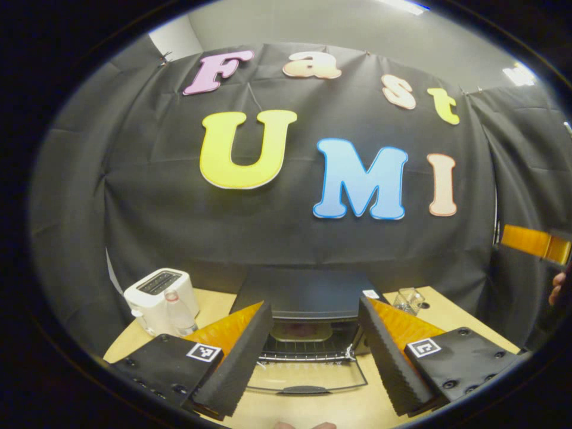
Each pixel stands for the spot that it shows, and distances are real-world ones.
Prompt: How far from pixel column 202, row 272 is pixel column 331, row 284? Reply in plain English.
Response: The distance of pixel column 331, row 284 from pixel column 202, row 272 is about 50.2cm.

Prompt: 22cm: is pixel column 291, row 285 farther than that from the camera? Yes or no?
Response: yes

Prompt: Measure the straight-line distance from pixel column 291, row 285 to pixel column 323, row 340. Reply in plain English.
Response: The estimated distance from pixel column 323, row 340 to pixel column 291, row 285 is 18.1cm.

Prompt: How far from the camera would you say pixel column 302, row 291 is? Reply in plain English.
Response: From where the picture was taken, pixel column 302, row 291 is about 41.5cm away.

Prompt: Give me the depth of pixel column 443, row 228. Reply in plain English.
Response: The image puts pixel column 443, row 228 at a depth of 62.8cm.

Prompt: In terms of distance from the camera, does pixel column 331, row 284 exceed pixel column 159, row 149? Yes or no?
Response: no

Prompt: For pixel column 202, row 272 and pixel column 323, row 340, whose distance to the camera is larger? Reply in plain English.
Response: Between pixel column 202, row 272 and pixel column 323, row 340, the greater distance from the camera belongs to pixel column 202, row 272.

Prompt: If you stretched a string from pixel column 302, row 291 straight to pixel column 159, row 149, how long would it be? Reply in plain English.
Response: The distance from pixel column 302, row 291 to pixel column 159, row 149 is 78.7cm.

